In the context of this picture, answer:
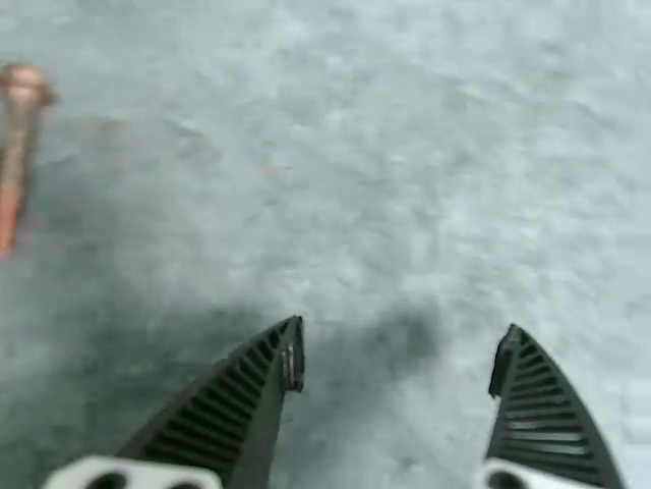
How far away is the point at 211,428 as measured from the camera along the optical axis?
0.284 ft

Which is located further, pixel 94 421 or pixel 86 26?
pixel 86 26

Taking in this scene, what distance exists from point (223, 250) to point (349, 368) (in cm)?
5.8

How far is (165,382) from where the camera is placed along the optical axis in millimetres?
145

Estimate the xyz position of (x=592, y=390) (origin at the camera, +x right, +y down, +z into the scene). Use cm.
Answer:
(7.7, 4.4, 13.9)

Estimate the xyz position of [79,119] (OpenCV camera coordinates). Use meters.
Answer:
(-0.096, -0.047, 0.171)

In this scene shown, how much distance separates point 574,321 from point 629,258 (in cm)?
2.8

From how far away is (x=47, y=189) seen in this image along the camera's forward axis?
0.539 feet

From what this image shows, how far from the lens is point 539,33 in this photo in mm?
173

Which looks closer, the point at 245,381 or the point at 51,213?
the point at 245,381

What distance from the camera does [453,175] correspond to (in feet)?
0.52

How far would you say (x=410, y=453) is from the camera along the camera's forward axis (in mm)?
136

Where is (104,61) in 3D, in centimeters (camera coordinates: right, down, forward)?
(-9.0, -7.1, 17.8)

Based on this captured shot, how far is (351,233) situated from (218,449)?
0.09 meters

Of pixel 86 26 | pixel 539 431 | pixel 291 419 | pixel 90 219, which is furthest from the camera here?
pixel 86 26

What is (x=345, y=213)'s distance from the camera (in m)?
0.16

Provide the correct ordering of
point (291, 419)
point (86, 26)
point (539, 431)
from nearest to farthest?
point (539, 431) < point (291, 419) < point (86, 26)

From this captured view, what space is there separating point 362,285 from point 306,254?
0.071 ft

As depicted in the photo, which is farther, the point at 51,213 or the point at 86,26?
the point at 86,26

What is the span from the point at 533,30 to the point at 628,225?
0.08m

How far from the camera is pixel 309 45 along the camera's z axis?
0.18m

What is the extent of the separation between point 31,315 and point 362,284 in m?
0.11

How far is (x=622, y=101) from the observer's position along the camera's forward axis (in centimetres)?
16.4
